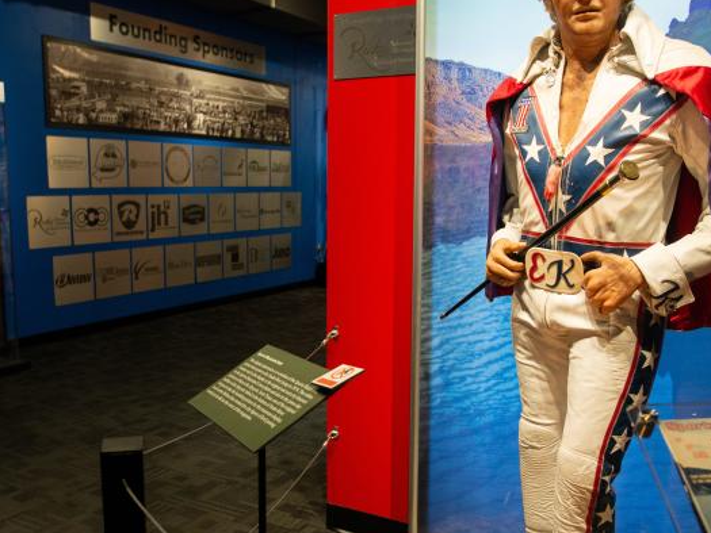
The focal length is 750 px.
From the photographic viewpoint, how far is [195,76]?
25.1ft

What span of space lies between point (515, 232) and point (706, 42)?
0.75m

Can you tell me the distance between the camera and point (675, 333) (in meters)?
2.24

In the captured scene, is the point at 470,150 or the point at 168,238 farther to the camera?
the point at 168,238

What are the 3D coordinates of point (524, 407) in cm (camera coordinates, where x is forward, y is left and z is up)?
(202, -46, -38)

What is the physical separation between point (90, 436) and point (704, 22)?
11.3ft

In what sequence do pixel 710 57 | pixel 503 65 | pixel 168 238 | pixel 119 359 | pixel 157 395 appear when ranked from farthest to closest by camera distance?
pixel 168 238 > pixel 119 359 > pixel 157 395 > pixel 503 65 > pixel 710 57

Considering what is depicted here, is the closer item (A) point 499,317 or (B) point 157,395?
(A) point 499,317

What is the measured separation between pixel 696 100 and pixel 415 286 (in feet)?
3.89

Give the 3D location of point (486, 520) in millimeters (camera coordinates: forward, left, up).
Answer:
(2593, -457, -885)

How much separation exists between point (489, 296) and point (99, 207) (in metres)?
5.28

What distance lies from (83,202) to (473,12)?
4.97 meters

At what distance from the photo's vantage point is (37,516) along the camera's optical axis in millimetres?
3048

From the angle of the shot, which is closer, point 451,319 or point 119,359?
point 451,319

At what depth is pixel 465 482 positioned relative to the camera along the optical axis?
2.61m

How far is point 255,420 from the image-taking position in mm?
1489

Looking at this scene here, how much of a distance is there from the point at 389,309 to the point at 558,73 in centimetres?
107

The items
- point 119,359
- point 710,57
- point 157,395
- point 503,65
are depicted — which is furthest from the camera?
point 119,359

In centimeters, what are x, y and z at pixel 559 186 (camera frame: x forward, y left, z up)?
(182, -49, 19)

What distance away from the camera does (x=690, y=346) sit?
2.24 meters

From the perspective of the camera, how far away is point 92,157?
6594mm

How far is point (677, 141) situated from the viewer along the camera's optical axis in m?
1.72

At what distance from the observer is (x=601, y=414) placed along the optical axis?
1775 millimetres
